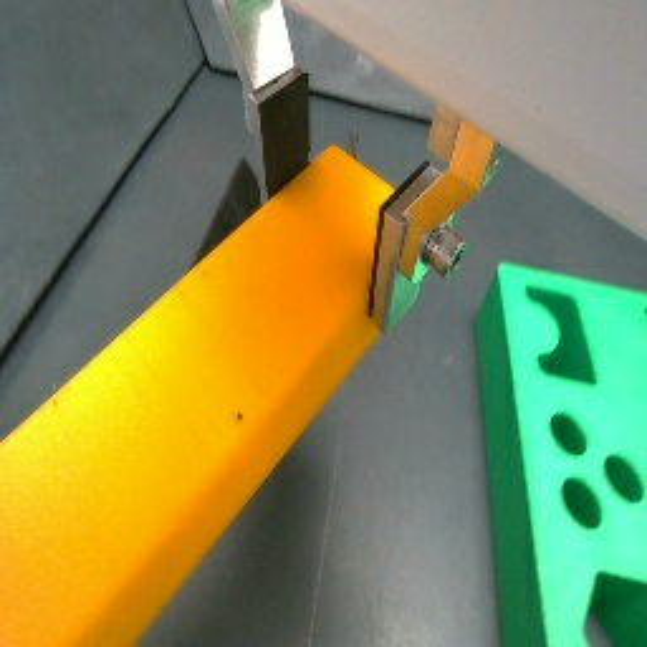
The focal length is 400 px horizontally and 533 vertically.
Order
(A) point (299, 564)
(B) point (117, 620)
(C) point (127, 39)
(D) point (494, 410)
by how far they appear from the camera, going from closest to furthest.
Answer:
(B) point (117, 620)
(A) point (299, 564)
(D) point (494, 410)
(C) point (127, 39)

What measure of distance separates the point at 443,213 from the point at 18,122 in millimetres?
371

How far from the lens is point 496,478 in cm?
25.4

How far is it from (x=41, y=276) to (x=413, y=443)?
0.995 feet

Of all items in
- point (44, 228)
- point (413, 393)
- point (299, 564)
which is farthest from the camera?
point (44, 228)

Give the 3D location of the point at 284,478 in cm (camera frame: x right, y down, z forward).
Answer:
(-2.1, 7.7, 26.0)

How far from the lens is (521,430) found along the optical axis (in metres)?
0.231

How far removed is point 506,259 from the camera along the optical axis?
37.6 cm

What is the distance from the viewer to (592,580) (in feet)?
0.637

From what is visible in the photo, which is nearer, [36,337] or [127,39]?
[36,337]

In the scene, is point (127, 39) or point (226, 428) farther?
point (127, 39)

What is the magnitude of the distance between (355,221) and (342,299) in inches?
1.14

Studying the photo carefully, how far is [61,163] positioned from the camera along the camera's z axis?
0.345 meters

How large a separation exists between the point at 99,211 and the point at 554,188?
480 millimetres

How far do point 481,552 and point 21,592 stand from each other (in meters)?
0.239

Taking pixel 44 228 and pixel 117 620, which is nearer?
pixel 117 620

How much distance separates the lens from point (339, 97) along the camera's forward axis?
489 mm

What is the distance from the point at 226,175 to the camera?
0.410 m

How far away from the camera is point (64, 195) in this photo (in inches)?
13.40

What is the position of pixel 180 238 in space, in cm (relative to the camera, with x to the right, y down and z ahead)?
(-12.4, -5.8, 36.1)

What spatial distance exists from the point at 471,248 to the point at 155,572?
35.3 centimetres

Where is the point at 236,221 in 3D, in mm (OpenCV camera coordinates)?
(-69, -66, 339)

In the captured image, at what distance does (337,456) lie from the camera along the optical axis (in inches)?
10.64
